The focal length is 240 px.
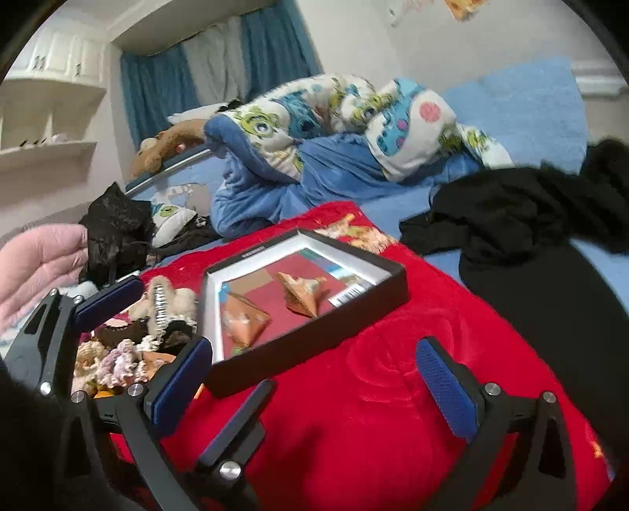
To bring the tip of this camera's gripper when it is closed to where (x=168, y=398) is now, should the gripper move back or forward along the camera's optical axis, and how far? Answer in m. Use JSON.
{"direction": "back", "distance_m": 0.064}

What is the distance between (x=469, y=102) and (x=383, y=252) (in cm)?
84.5

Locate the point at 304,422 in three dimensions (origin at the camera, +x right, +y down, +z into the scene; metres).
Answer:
(-0.006, 0.107, 0.143)

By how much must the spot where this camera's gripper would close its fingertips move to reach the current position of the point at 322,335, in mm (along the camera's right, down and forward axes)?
(7, 22, 70)

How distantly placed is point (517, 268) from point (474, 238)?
0.265 ft

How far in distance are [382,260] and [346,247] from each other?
8.1cm

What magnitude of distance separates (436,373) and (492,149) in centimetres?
81.1

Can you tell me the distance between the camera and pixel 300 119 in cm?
89.7

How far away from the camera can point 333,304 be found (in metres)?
0.26

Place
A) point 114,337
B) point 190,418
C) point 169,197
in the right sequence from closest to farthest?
1. point 190,418
2. point 114,337
3. point 169,197

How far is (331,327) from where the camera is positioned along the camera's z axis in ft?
0.66

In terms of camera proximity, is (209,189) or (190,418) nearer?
(190,418)

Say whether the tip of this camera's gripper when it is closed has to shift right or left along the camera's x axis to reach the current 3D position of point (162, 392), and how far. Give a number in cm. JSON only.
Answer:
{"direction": "left", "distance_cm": 5.4}

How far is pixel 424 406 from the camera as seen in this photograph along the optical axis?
0.12m

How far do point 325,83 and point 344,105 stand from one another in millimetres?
155

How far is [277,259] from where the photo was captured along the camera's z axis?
456 mm

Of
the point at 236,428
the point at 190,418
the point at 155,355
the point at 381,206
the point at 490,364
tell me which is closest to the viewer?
the point at 236,428

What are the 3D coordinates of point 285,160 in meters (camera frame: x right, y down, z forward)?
(-0.105, -0.401, 0.843)

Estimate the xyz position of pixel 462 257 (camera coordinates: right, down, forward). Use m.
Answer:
(0.188, -0.012, 0.264)

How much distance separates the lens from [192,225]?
1.19m

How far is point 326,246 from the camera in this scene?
38.5 cm

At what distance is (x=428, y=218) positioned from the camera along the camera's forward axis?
0.42 m

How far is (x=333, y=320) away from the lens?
0.653ft

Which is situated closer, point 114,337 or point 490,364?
point 490,364

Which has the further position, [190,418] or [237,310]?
[237,310]

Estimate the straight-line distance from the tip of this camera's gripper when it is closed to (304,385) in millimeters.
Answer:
74

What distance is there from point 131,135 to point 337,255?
6.501ft
